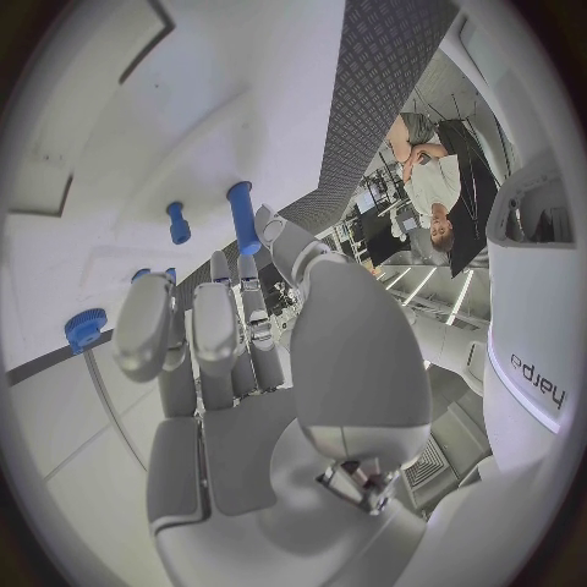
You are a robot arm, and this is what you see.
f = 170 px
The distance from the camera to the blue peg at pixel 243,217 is 111 millimeters.
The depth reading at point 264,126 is 77 millimeters.
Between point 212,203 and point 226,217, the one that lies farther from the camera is point 226,217.
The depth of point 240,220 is 111 millimeters.
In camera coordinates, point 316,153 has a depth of 130 millimeters.
